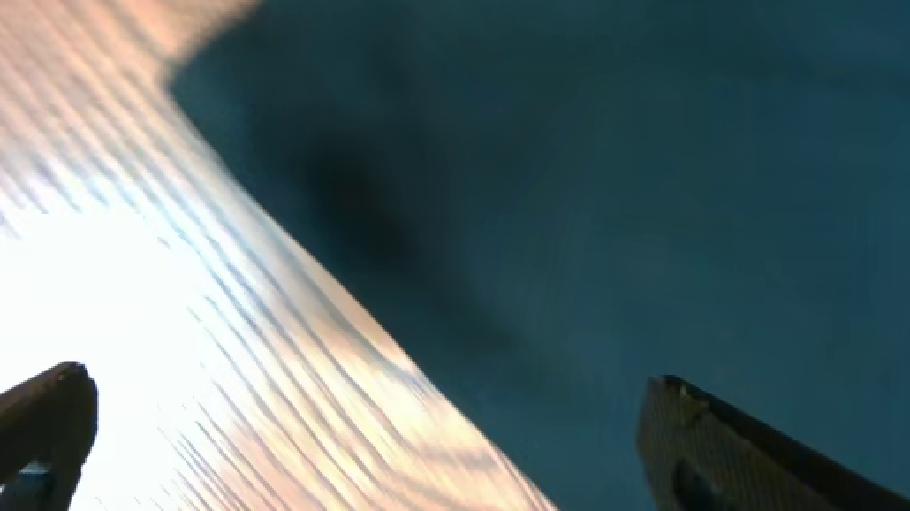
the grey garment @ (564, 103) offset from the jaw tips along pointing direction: 99 mm
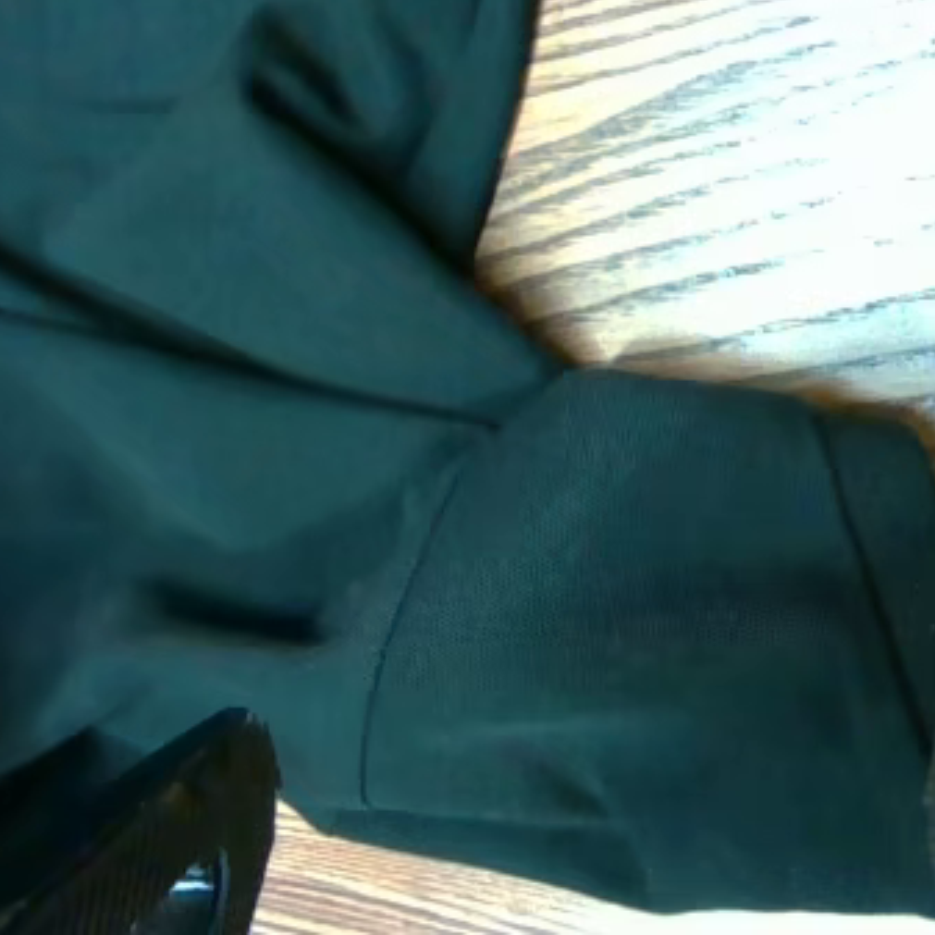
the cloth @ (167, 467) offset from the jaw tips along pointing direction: 130 mm
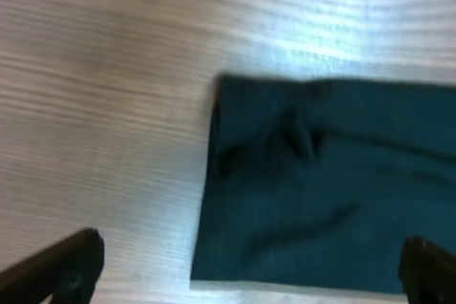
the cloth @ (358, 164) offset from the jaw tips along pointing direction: 129 mm
